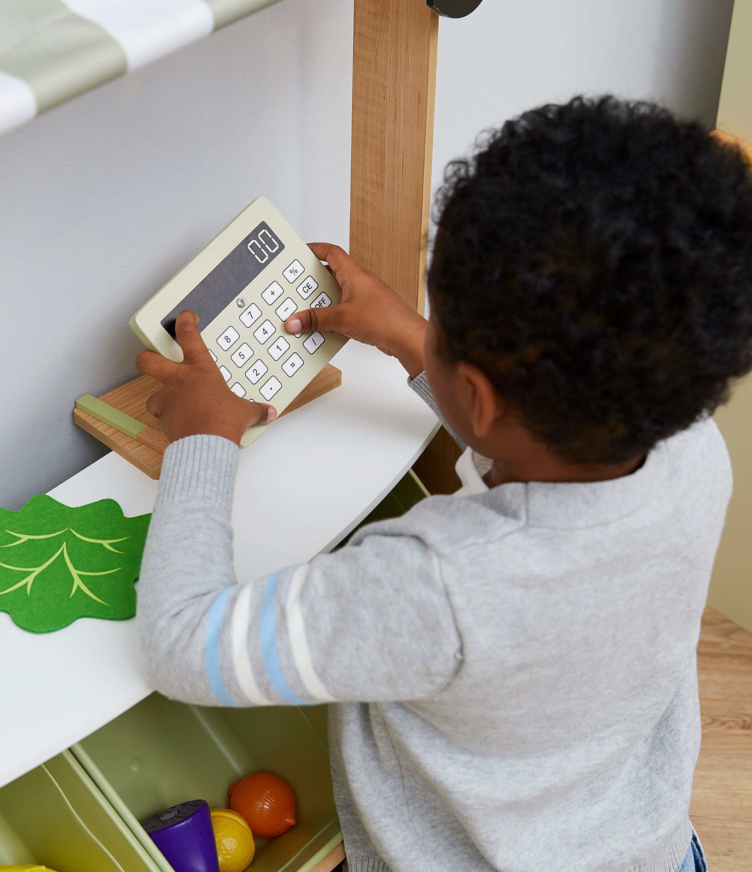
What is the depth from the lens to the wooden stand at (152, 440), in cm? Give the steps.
Edges: (106, 445), (331, 365)
Actual size across the line of sight: about 23.6 cm
Size in pixels = sqrt((331 - 106)^2 + (445 - 365)^2) = 239 px
Focal length: about 860 px
Distance = focal length * actual size / size in pixels = 860 * 23.6 / 239 = 84.9 cm
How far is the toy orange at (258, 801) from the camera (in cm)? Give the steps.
Edges: (230, 804), (295, 804)
Actual size across the line of sight: about 6.4 cm
Size in pixels = 295 - 230 = 65 px
Distance = focal length * actual size / size in pixels = 860 * 6.4 / 65 = 84.7 cm
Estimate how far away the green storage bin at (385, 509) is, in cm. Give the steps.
Edges: (332, 550), (425, 487)
Actual size across the line of sight: about 12.9 cm
Size in pixels = sqrt((425 - 332)^2 + (550 - 487)^2) = 112 px
Distance = focal length * actual size / size in pixels = 860 * 12.9 / 112 = 99.1 cm
